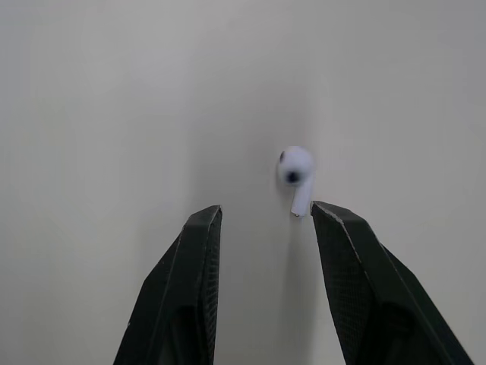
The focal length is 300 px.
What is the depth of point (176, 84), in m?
0.115
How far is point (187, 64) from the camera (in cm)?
11.5
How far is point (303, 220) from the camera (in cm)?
11.5
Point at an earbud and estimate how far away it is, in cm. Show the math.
Pixel: (296, 163)
Edge pixels: (295, 146), (295, 215)
Span in pixels = 215 - 146 = 69 px
Actual span ~ 2.7 cm
Distance from the camera = focal length * actual span / span in pixels = 300 * 2.7 / 69 = 11.7 cm
